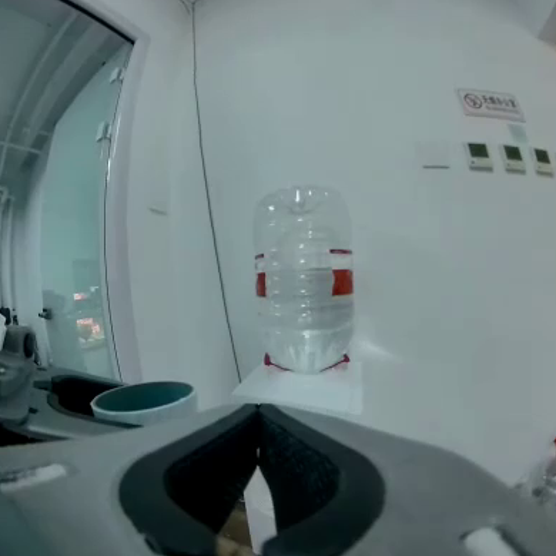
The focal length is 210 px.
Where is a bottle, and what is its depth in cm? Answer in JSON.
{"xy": [304, 255], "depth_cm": 44.9}
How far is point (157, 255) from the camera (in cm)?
83.1
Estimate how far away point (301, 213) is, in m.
0.45
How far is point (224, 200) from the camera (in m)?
0.77
